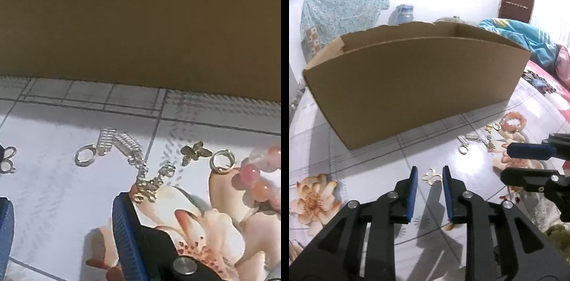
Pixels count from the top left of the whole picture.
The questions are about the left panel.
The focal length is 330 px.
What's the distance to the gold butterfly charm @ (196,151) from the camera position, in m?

0.165 m

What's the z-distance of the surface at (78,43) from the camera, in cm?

18.0 cm

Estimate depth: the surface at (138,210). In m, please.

0.152 m

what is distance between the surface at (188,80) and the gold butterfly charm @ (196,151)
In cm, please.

4.2 cm

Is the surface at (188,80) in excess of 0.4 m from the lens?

no

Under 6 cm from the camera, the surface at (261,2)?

no

